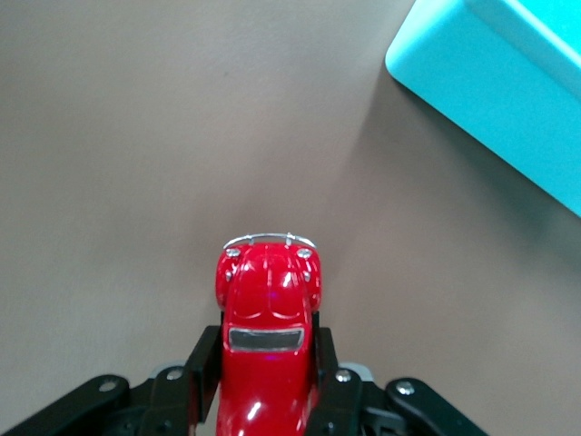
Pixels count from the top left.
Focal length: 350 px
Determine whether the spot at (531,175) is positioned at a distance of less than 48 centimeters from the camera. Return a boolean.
True
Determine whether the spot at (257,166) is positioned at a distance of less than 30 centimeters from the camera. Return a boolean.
True
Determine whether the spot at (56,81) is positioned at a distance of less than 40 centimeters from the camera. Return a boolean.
True
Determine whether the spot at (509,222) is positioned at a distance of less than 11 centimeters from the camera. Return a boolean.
False
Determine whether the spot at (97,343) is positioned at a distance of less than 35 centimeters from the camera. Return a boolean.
True
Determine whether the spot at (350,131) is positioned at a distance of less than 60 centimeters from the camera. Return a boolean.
True
